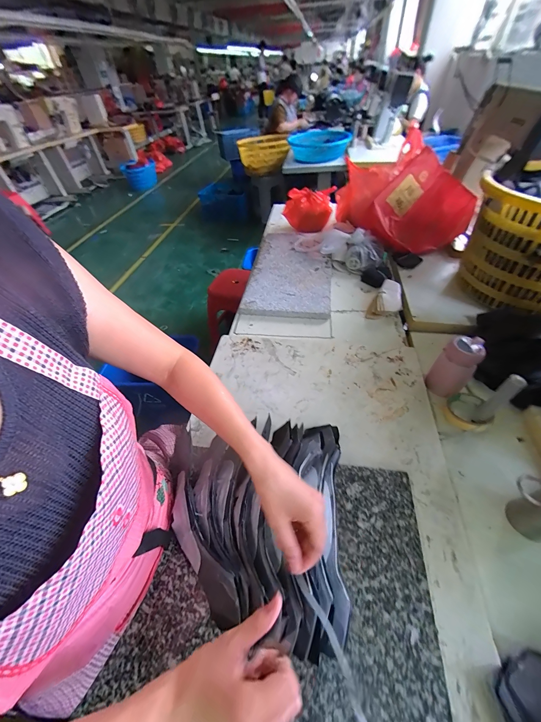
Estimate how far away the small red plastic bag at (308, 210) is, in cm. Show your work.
Edge pixels: (283, 210), (332, 210)
True size ≈ 23.7 cm
Apparent size = 332 - 283 = 49 px
Focal length ≈ 270 px
Distance from the camera = focal length × true size / apparent size = 270 × 23.7 / 49 = 130.6 cm
